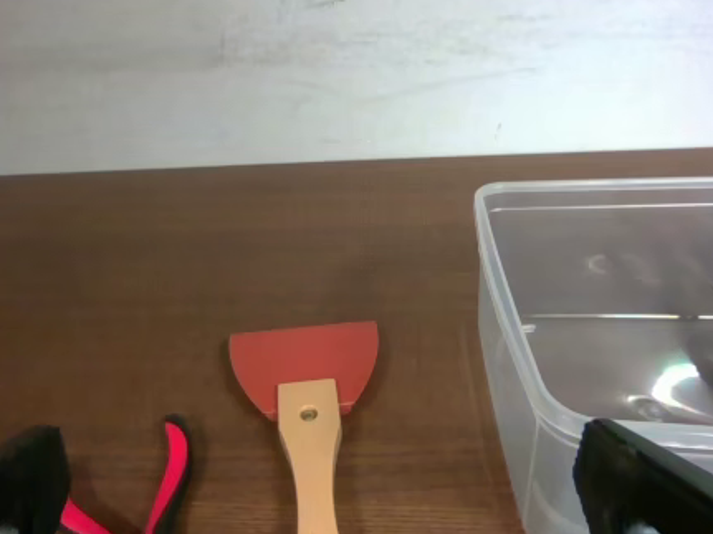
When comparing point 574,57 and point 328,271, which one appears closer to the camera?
point 328,271

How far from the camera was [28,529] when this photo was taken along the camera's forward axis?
8.1 centimetres

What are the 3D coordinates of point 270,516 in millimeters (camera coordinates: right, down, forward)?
(-43, 123, 263)

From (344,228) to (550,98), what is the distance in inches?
10.77

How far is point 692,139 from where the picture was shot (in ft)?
1.982

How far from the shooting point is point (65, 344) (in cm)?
37.4

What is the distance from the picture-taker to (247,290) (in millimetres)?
422

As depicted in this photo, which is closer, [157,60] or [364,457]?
[364,457]

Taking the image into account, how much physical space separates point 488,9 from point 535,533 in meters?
0.471

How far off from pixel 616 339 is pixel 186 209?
0.403m

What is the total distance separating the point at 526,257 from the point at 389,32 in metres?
0.313

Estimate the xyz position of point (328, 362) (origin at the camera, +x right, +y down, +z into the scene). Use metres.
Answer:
(-0.018, 0.059, 0.331)

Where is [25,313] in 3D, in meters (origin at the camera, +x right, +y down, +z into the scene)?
(-0.261, 0.037, 0.407)

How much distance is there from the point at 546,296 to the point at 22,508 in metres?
0.337

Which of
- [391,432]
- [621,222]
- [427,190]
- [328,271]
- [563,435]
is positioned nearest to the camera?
[563,435]

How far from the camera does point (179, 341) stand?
373 mm

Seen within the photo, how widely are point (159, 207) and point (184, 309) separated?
0.187 meters

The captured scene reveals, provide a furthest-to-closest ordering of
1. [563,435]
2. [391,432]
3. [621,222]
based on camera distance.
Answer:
[621,222]
[391,432]
[563,435]

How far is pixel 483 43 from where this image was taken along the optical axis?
55.0 cm

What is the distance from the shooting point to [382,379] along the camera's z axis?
1.111 feet

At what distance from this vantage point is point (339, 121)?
0.598 m

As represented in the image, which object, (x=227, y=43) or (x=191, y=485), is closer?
(x=191, y=485)

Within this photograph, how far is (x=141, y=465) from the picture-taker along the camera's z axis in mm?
289
